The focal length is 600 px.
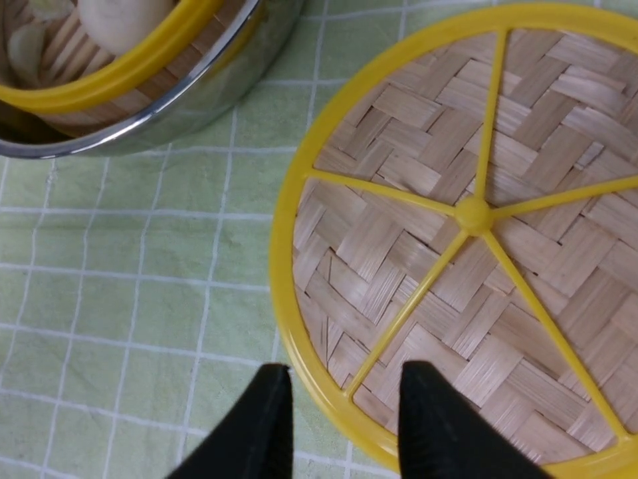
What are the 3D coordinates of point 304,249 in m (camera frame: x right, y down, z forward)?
(-0.008, 0.005, 0.319)

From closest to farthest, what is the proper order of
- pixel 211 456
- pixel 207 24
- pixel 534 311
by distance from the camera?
1. pixel 211 456
2. pixel 534 311
3. pixel 207 24

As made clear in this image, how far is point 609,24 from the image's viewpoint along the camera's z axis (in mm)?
278

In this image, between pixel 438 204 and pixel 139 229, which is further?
pixel 139 229

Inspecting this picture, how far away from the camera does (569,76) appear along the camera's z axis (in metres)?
0.276

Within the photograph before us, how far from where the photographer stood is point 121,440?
0.361 meters

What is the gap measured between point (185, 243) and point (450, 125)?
0.177 metres

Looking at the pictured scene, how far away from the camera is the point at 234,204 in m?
0.365

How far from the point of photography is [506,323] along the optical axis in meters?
0.260

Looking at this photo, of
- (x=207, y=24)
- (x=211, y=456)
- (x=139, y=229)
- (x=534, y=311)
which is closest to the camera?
(x=211, y=456)

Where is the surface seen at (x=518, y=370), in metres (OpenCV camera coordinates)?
(0.085, 0.056, 0.255)

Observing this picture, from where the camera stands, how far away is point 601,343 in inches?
9.67

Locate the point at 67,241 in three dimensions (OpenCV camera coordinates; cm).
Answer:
(-17.3, 0.1, 41.8)

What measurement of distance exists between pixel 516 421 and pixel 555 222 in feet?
0.283

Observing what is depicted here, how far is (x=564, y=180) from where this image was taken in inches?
10.35

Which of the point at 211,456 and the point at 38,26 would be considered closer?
the point at 211,456

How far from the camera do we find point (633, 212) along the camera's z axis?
25.1cm

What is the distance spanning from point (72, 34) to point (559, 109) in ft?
0.988

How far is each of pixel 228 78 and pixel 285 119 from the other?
0.137ft

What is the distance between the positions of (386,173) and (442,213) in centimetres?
3.9

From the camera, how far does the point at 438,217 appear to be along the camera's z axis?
28.3 centimetres

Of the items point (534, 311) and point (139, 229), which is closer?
point (534, 311)

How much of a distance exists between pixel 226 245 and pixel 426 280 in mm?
135
